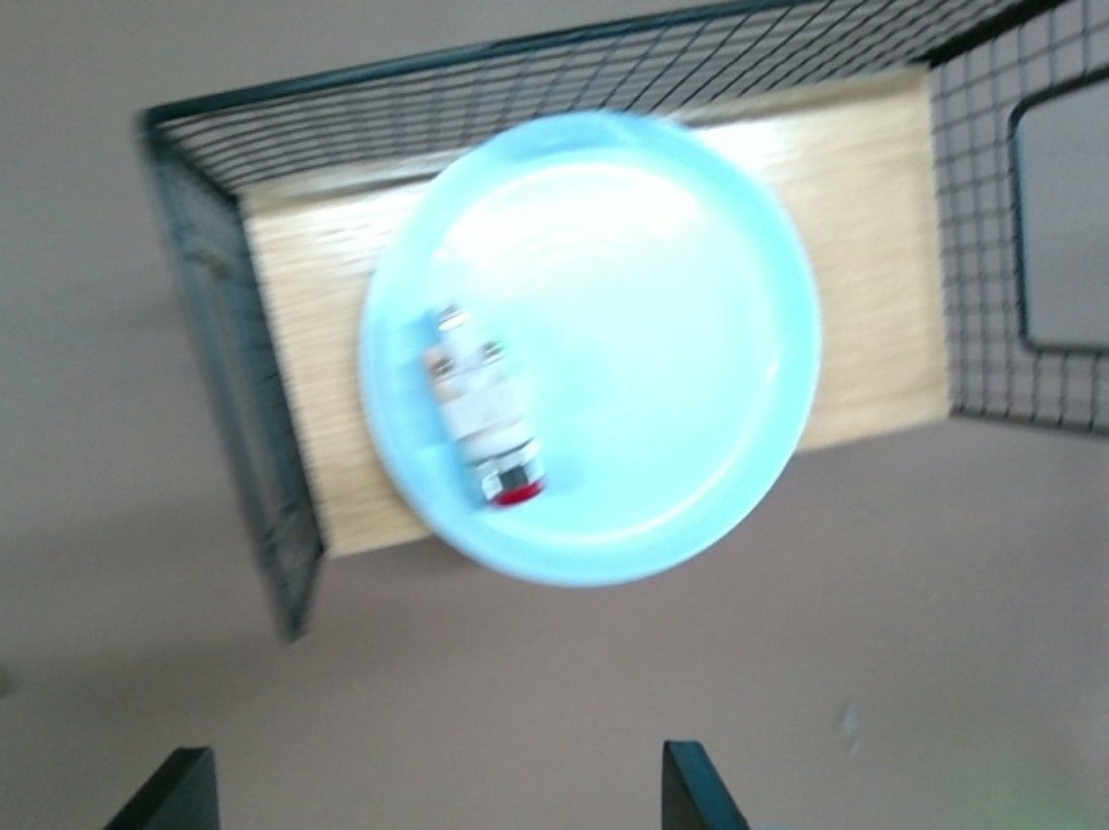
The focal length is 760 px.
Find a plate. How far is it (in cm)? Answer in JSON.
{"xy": [638, 277], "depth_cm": 31.0}
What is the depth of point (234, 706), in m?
0.497
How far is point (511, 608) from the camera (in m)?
0.507
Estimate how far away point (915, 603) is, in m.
0.545
